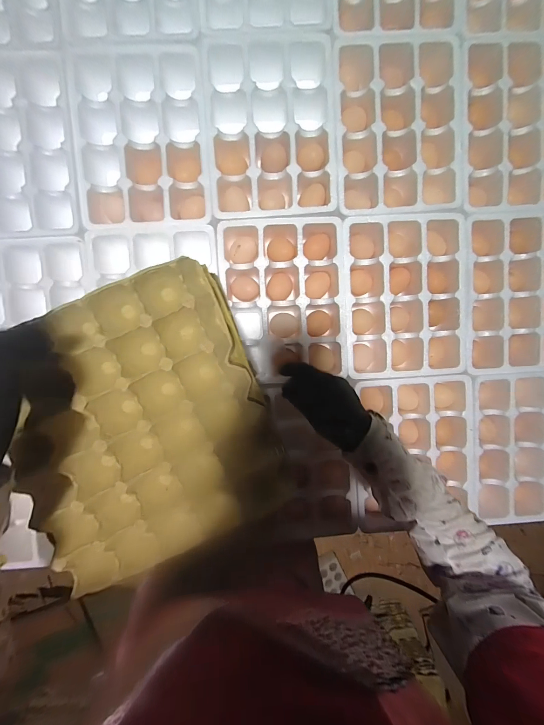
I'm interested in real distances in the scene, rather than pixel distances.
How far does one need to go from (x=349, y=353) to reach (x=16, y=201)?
524 mm

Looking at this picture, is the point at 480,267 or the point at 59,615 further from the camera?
the point at 59,615

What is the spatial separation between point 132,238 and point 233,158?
194 millimetres

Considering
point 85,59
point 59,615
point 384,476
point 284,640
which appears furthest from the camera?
point 59,615

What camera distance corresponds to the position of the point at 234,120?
1.476 ft

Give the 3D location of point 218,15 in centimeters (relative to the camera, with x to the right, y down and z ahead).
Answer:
(-7.7, -49.9, 41.5)

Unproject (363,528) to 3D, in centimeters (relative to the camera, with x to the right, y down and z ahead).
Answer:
(14.5, 26.1, 45.5)

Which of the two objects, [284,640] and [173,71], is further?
[173,71]

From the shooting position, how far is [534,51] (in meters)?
0.44

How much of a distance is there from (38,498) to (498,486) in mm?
640

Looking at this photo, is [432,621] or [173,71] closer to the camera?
[432,621]

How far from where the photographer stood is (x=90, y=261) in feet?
1.36

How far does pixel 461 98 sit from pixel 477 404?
0.46m

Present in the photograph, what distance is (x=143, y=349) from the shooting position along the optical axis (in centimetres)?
33.9

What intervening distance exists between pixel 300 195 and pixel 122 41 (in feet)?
1.04

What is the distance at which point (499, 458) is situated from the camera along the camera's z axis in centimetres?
46.3

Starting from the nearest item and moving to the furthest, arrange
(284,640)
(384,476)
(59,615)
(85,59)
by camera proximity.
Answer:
(284,640) < (384,476) < (85,59) < (59,615)

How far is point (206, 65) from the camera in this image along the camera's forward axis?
1.347 feet

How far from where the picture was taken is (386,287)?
438 mm

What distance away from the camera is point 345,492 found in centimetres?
45.8

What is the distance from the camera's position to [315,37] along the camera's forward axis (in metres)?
0.41

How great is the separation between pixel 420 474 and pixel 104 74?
654 mm

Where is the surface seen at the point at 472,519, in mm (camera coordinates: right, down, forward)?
(210, 165, 304)
